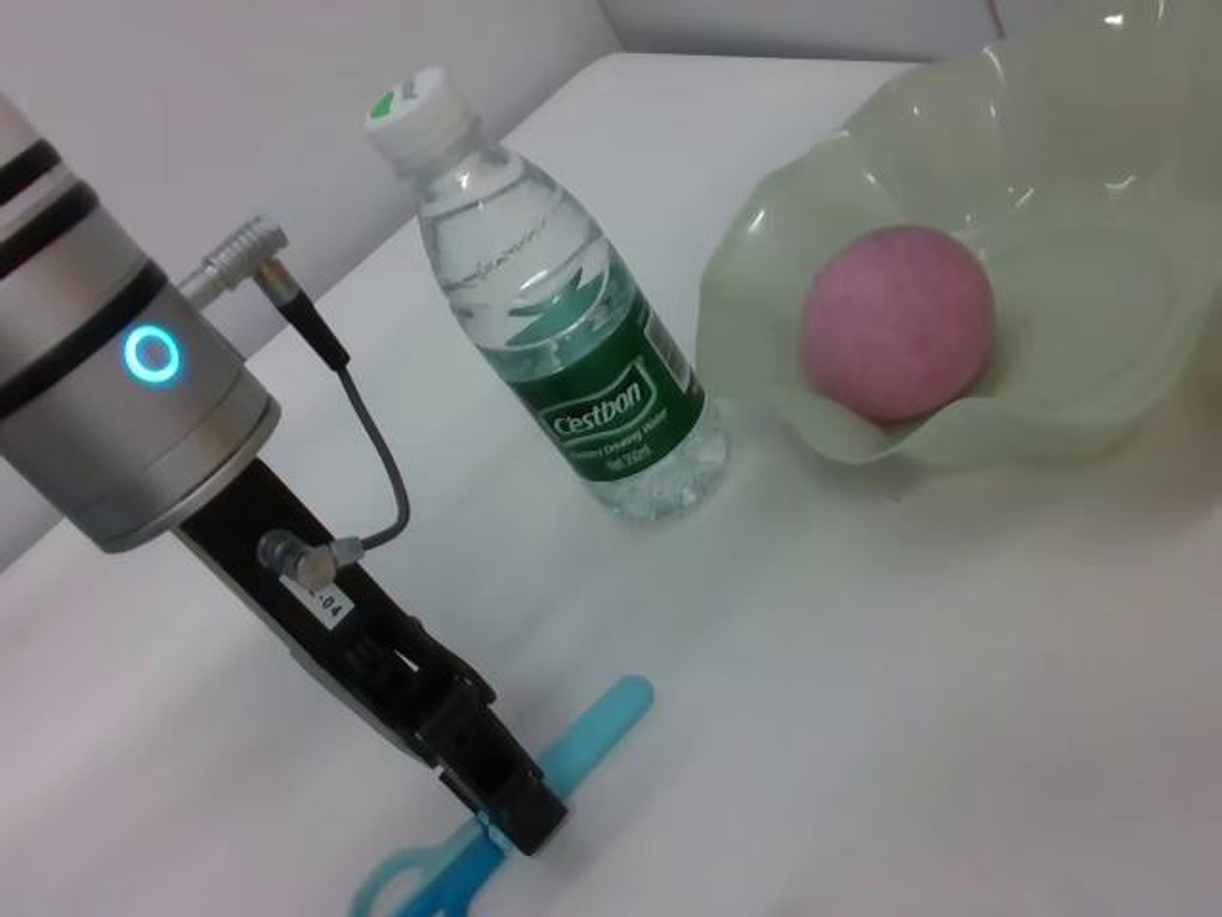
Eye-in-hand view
How much does the bottle measure along its longest side?
17.9 centimeters.
Jaw opening for the bottle?
5.8 centimeters.
The bottle is how far from the camera?
38.1 centimeters.
How much distance lies between the bottle @ column 571, row 323 and the blade @ column 594, row 723, point to point?
13.1 centimeters.
